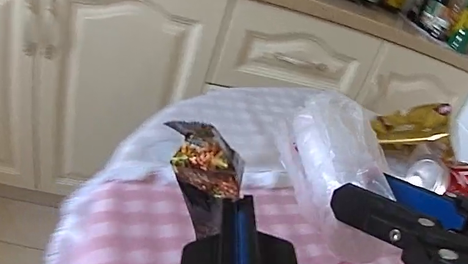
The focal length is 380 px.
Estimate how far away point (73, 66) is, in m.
0.795
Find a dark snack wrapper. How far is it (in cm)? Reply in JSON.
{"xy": [207, 169], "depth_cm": 13.3}
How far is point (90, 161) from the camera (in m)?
0.944
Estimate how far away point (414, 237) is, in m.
0.125
